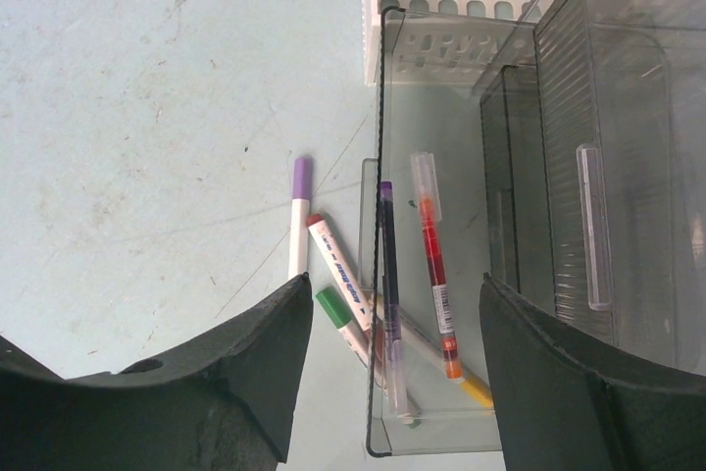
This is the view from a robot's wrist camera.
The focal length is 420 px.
- sideways move needed to align with the purple-capped marker at column 302, row 182 in inches? Positive means right.
= -2.8
- from the fingertips, is the red pen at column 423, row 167 under 3 in away
Yes or no?
= No
- What's the range from the camera to the purple-capped marker at column 302, row 182 in inches?
= 12.4
